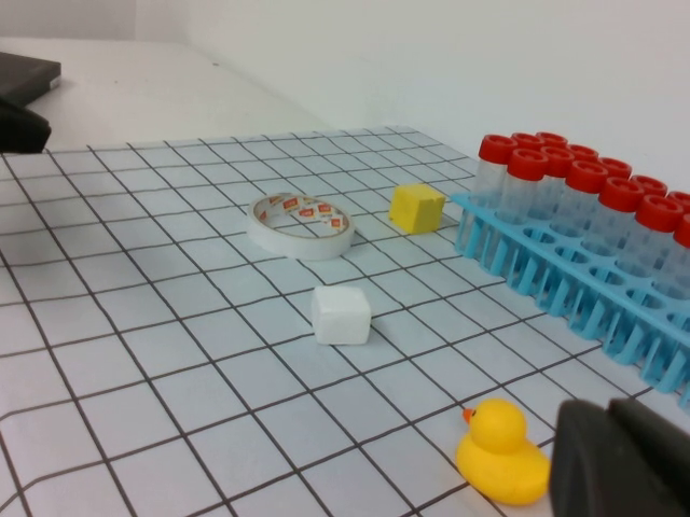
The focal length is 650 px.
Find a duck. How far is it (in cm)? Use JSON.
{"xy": [501, 451], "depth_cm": 32.4}
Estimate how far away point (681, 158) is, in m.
0.621
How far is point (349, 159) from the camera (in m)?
0.755
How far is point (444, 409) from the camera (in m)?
0.389
